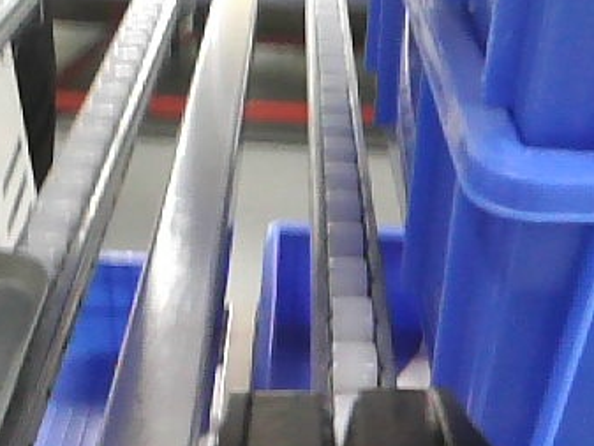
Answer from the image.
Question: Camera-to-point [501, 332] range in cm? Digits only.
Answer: 29.2

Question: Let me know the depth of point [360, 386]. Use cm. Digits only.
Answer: 40.3

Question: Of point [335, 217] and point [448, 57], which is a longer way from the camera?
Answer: point [335, 217]

